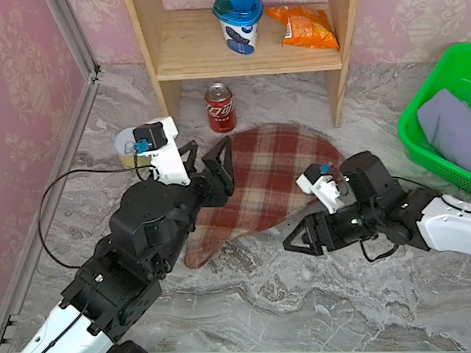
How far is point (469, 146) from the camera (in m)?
0.994
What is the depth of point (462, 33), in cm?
118.1
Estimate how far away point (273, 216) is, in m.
0.922
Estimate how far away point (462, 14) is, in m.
1.137
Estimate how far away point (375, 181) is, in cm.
69.3
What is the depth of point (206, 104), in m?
1.028
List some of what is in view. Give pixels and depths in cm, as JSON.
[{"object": "lavender skirt", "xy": [458, 133], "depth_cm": 99.6}, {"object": "wooden two-tier shelf", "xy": [178, 46], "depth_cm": 97.3}, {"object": "orange snack bag", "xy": [304, 27], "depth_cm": 91.8}]
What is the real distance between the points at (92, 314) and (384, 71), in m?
0.926
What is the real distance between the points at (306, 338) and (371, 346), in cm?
11.5
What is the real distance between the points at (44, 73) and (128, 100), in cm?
19.7
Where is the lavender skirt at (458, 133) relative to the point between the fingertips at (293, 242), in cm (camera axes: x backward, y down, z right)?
-17.1, -18.5, 35.6
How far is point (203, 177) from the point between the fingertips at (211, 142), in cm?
11.6
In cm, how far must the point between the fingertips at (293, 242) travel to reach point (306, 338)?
16.8
